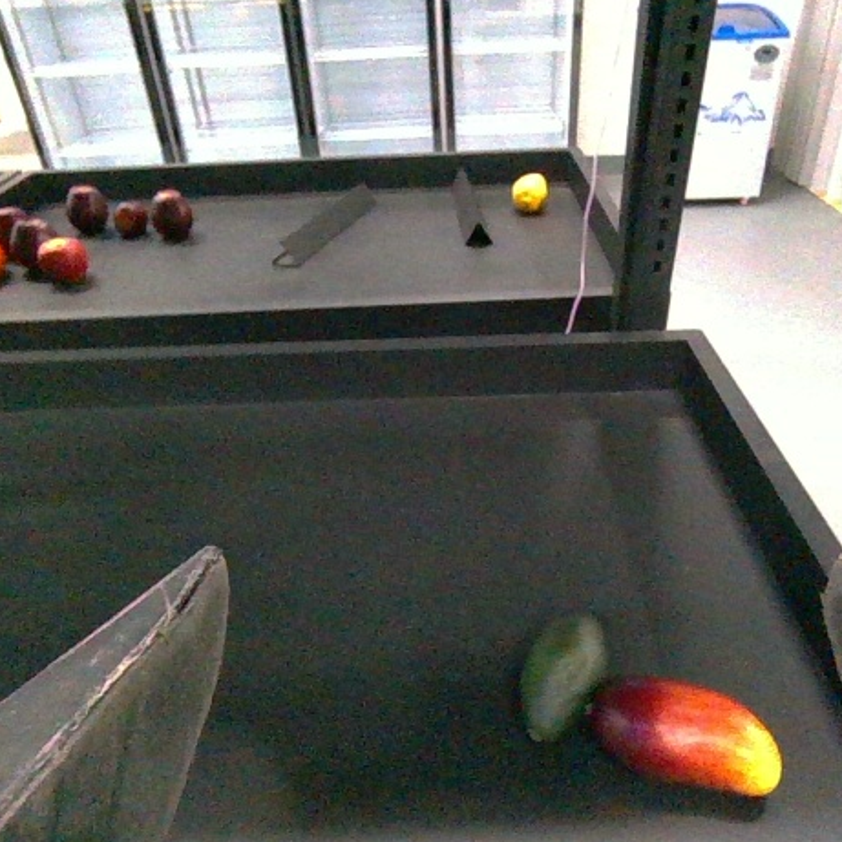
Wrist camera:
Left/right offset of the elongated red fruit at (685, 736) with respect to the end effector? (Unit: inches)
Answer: right by 5.2 inches
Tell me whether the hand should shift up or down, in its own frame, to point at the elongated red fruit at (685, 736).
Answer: down
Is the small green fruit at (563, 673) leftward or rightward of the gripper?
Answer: right
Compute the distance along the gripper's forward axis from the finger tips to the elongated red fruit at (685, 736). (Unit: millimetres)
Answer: 220 millimetres
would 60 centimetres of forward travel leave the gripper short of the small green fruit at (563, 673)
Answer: no
